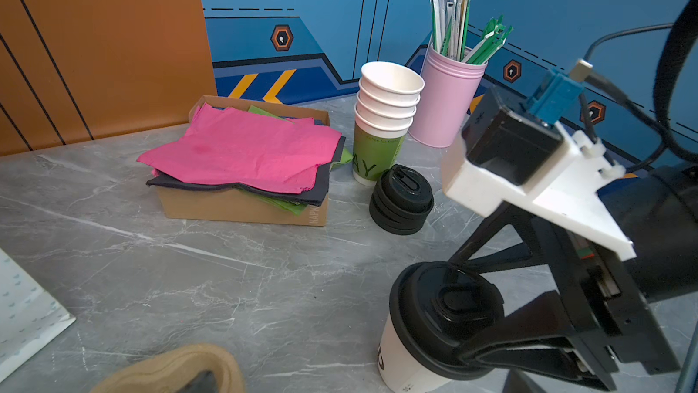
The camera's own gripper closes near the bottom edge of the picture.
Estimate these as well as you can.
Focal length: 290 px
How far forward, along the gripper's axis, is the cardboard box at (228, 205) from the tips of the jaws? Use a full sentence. The approach depth from the fingertips to the cardboard box at (228, 205) is about 0.279m.
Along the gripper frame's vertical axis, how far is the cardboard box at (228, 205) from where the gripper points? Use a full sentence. The gripper's vertical error to the cardboard box at (228, 205), expressed in its own frame, is 0.064m down.
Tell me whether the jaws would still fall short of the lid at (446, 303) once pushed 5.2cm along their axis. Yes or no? Yes
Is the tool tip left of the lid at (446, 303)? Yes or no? Yes
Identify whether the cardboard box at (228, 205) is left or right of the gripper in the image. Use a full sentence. Relative to the end effector, the cardboard box at (228, 205) falls on the left.
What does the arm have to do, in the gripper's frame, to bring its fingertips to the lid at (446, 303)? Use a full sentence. Measured from the fingertips in the end effector's frame, the lid at (446, 303) lies 0.064m right, 0.060m down and 0.103m forward.
